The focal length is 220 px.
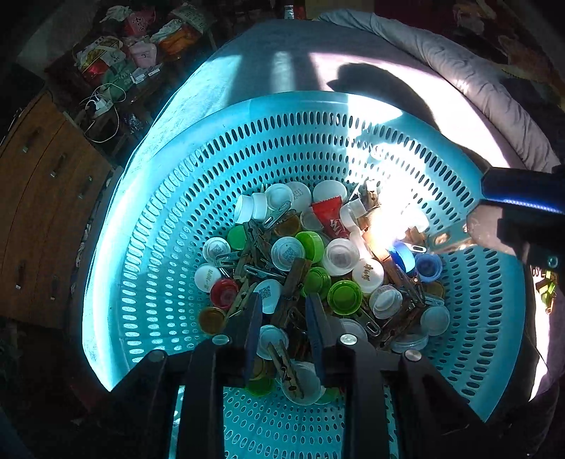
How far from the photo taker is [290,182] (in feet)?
0.770

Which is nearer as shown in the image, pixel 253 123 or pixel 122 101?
pixel 253 123

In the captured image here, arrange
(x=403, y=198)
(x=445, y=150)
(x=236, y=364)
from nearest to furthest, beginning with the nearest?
(x=236, y=364), (x=445, y=150), (x=403, y=198)

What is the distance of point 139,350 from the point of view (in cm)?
12.9

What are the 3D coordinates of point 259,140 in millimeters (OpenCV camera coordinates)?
(-23, -104, 206)

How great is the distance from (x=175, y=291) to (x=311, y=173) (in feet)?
0.632

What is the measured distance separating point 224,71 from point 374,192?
510 millimetres

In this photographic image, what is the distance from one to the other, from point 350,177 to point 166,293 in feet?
0.748

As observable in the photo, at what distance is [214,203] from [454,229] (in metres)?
0.247

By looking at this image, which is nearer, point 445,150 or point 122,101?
point 445,150

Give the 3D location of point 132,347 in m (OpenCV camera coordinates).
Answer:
(-0.116, 0.083, 0.124)

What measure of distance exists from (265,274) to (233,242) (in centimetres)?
5.5

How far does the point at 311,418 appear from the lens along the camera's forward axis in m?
0.156

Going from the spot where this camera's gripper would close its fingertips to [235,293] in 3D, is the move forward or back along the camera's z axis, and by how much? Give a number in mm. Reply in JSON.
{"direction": "forward", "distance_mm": 70}

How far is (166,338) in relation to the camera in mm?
162

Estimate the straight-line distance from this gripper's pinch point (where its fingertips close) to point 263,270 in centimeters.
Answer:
7.1

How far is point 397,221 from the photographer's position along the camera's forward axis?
20.3 cm

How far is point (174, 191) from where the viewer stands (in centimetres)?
18.3

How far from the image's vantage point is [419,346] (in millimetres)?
157

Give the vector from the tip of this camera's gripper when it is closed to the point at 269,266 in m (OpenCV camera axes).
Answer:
(-0.011, -0.011, 0.071)

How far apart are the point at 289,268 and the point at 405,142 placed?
17.6 cm

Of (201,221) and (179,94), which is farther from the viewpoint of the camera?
(179,94)

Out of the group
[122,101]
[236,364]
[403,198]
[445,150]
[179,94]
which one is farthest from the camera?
[122,101]

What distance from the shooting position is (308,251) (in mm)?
192

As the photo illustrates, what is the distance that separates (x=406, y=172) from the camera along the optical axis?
0.643ft

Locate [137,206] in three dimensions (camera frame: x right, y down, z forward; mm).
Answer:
(-124, -30, 153)

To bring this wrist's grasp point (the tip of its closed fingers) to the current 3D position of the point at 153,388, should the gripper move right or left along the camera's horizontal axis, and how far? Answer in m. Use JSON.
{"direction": "left", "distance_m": 0.038}
